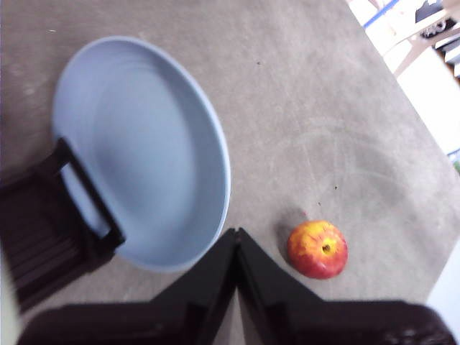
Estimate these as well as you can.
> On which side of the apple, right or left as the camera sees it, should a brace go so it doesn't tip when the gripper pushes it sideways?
right
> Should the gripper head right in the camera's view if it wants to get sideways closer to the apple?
yes
